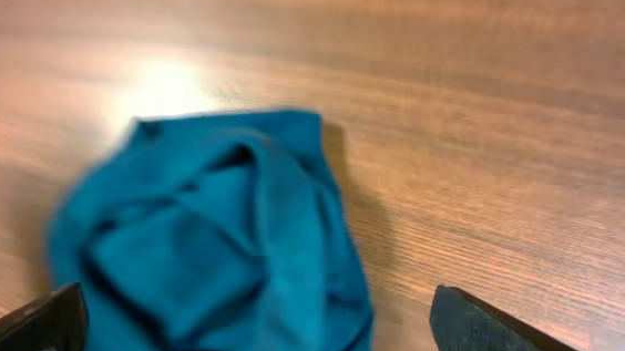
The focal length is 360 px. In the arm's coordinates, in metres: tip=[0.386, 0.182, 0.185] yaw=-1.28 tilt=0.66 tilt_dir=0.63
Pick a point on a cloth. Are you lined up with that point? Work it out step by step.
Cloth: at (200, 241)
Where the gripper would land if lowered vertically: (327, 264)
Offset right in the image ≈ -0.095 m
Offset up in the image ≈ 0.014 m
Image right, in the arm's axes = (cos(yaw), sin(yaw)) = (cos(-1.28), sin(-1.28)) = (0.287, -0.958)
Image up, in the arm's axes = (-sin(yaw), cos(yaw)) = (0.958, 0.287)
Move = offset right × image right + offset up × image up = -0.095 × (0.287, -0.958) + 0.014 × (0.958, 0.287) = (-0.014, 0.095) m
Target = tip + move = (0.386, 0.182) + (-0.014, 0.095) = (0.372, 0.277) m
Distance to move = √((-0.014)² + 0.095²) = 0.096 m
Lined up (within 0.02 m)? 0.096 ≥ 0.02, so no
